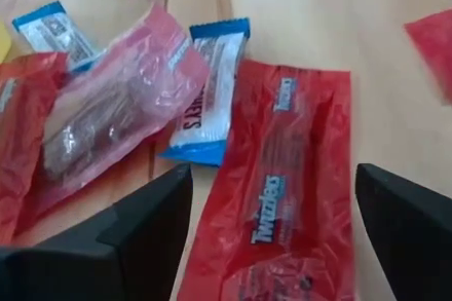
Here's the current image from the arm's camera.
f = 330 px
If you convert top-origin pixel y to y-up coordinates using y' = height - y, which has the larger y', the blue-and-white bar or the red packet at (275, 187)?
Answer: The blue-and-white bar.
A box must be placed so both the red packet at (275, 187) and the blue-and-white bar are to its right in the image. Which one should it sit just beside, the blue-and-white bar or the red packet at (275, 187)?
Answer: The blue-and-white bar.
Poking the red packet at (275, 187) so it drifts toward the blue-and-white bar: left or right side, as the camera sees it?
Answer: Right.
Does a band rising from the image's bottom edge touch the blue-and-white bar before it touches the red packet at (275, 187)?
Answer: No.
